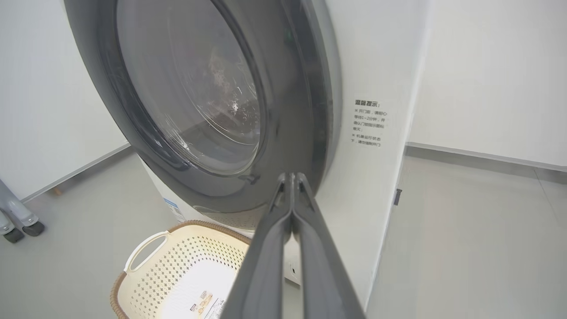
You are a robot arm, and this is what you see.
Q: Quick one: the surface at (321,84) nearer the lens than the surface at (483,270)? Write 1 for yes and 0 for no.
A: 1
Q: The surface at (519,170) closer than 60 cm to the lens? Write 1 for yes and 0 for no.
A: 0
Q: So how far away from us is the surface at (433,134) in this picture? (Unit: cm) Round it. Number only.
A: 78
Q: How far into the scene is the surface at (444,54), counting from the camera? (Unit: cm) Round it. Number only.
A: 64
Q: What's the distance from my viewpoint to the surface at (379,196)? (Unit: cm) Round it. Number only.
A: 26
